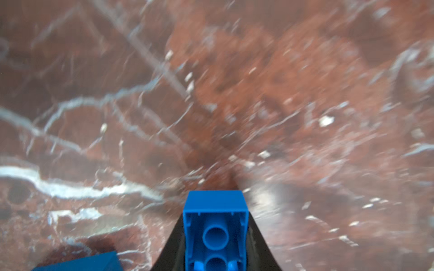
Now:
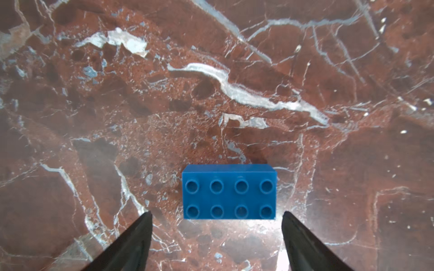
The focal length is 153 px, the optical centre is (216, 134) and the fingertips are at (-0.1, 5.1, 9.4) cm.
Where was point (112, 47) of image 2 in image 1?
out of view
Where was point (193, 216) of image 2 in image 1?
out of view
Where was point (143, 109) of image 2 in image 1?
out of view
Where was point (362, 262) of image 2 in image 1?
out of view
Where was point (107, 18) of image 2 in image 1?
out of view
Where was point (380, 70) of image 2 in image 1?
[203, 132]
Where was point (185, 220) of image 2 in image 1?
out of view
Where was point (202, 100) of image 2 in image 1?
[21, 203]
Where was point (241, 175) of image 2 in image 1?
out of view
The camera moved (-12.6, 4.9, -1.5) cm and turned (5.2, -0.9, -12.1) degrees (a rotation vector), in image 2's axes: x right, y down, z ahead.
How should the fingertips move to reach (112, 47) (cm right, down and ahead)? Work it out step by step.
In image 1: out of view, so can't triangulate
Depth ~ 11.6 cm
Right of the camera ~ -8.0 cm
Down from the camera ~ -6.2 cm
Offset = (right, down, depth) - fingertips = (-8.0, -6.2, 11.6) - (-0.1, 5.1, 9.4) = (-7.9, -11.3, 2.2) cm
Between the fingers? no
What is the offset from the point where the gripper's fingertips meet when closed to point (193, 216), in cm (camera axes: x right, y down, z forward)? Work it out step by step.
In image 1: out of view, so can't triangulate
Depth ~ 10.1 cm
Right of the camera ~ -1.5 cm
Down from the camera ~ 5.1 cm
Offset = (right, down, depth) - fingertips = (-1.5, 5.1, 10.1) - (-0.1, 5.1, 9.4) = (-1.4, 0.0, 0.7) cm
Between the fingers? maybe
